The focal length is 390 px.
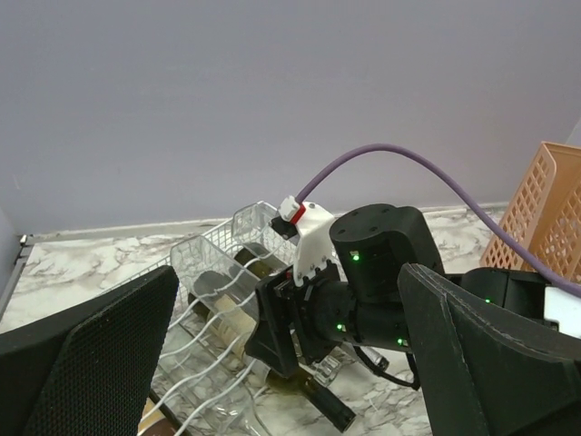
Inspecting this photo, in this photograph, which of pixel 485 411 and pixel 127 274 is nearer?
pixel 485 411

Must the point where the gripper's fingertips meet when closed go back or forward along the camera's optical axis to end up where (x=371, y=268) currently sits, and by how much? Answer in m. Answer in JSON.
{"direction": "forward", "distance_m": 0.141}

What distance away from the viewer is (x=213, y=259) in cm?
59.6

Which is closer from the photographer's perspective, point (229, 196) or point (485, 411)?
point (485, 411)

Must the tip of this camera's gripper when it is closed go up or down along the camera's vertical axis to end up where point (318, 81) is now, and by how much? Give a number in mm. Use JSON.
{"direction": "up", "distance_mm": 260}

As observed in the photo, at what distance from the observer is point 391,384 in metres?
0.571

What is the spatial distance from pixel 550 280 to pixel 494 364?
0.254 m

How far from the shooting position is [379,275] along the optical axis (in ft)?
0.956

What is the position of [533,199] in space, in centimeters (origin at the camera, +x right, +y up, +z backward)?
(39.8, 3.1, -62.3)

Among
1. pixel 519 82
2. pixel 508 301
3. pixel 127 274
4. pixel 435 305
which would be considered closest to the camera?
pixel 435 305

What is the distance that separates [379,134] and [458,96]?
0.561ft

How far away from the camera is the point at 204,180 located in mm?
776

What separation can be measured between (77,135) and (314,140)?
0.415m

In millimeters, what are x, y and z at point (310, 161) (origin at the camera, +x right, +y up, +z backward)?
(40, 114, -792)

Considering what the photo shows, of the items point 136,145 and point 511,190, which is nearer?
point 136,145

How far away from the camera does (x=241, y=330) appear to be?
0.538m

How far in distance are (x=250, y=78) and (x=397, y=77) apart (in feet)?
0.874

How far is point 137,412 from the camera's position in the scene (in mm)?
115

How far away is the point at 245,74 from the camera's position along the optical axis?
66.0cm

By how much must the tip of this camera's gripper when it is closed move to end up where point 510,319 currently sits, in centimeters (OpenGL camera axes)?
(5.2, -0.3, 6.0)

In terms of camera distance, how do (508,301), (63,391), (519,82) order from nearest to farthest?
(63,391) → (508,301) → (519,82)

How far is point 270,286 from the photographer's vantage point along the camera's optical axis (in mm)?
367

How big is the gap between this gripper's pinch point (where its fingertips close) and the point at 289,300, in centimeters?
22.5

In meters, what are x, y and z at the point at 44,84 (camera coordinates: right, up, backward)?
(-0.377, 0.204, -0.618)

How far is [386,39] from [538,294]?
52.5 centimetres

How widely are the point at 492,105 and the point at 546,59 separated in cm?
12.3

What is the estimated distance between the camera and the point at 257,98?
690mm
